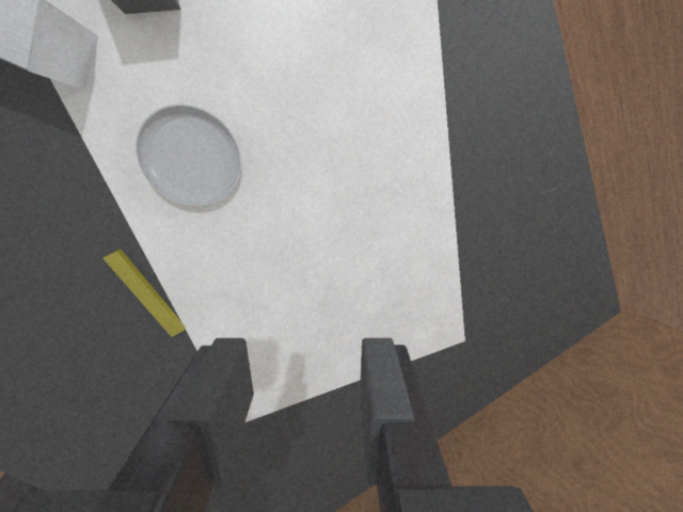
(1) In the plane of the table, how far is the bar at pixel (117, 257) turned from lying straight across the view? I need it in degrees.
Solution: ~66 degrees.
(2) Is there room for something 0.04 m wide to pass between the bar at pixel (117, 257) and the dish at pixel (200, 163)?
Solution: Yes.
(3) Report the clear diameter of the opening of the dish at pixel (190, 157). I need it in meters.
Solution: ~0.08 m.
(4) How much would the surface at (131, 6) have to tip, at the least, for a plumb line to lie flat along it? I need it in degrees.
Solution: ~0 degrees.
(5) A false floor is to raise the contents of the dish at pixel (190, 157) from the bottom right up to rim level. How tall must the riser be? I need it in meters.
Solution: ~0.01 m.
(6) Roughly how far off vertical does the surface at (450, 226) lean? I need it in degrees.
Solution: ~89 degrees.
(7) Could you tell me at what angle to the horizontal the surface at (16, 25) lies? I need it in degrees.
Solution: ~0 degrees.
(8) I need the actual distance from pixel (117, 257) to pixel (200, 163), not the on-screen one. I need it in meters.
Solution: ~0.11 m.
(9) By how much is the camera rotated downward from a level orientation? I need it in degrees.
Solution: ~66 degrees.
